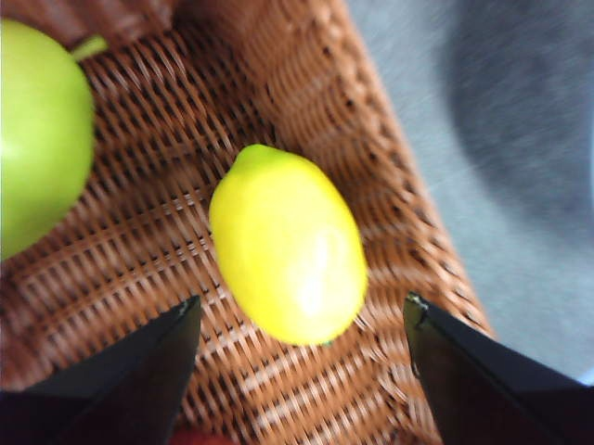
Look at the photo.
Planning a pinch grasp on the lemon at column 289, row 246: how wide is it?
I'd put it at 55 mm.
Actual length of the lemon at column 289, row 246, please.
About 78 mm, I think.
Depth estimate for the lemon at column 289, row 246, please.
Looks like 148 mm.
